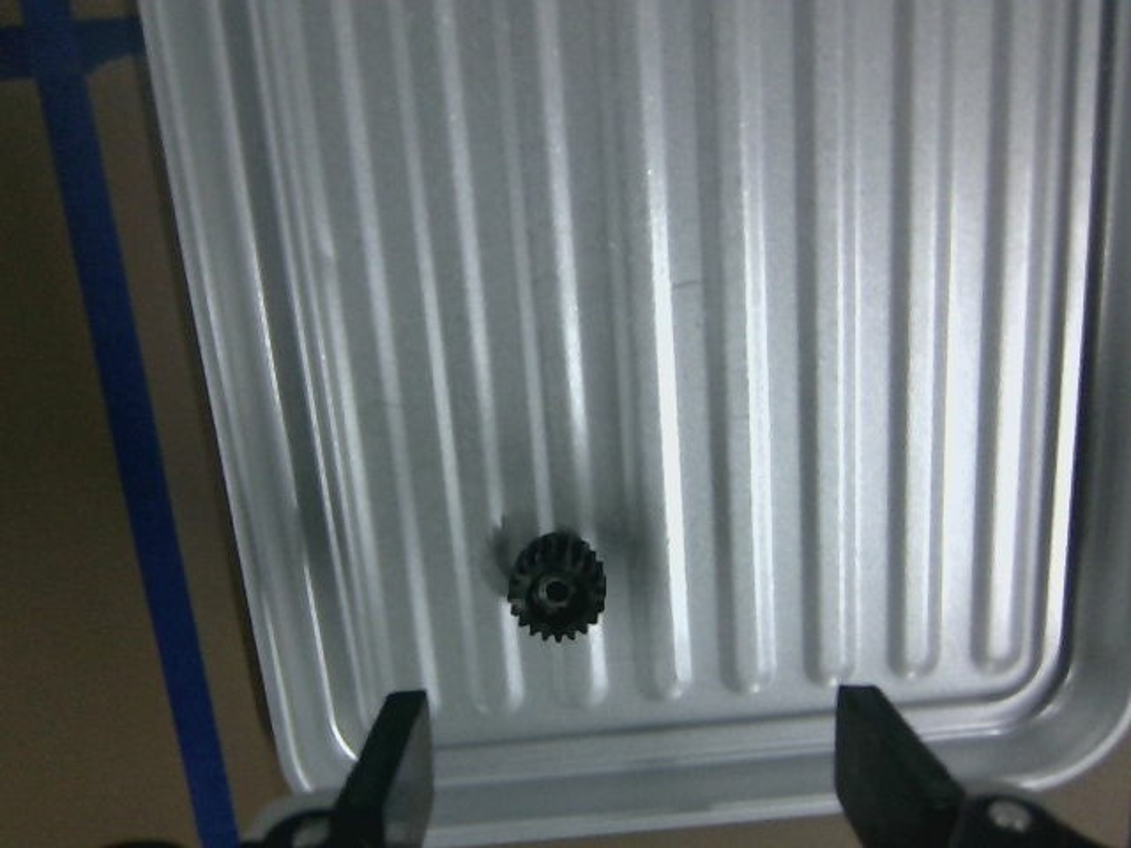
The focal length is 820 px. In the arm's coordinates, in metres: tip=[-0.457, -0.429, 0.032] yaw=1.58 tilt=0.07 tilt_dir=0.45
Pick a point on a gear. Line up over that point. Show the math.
Gear: at (555, 592)
Where the gripper would land: (614, 640)
Error right in the picture ≈ -0.014 m
Error up in the picture ≈ 0.017 m
Picture right, in the arm's axes = (cos(yaw), sin(yaw)) = (cos(1.58), sin(1.58)) = (-0.009, 1.000)
Picture up, in the arm's axes = (-sin(yaw), cos(yaw)) = (-1.000, -0.009)
Move = error right × picture right + error up × picture up = -0.014 × (-0.009, 1.000) + 0.017 × (-1.000, -0.009) = (-0.017, -0.014) m
New position = tip + move = (-0.457, -0.429) + (-0.017, -0.014) = (-0.474, -0.443) m
Length of the move = √((-0.017)² + (-0.014)²) = 0.022 m
Lined up before moving (within 0.02 m)? 0.022 ≥ 0.02, so no
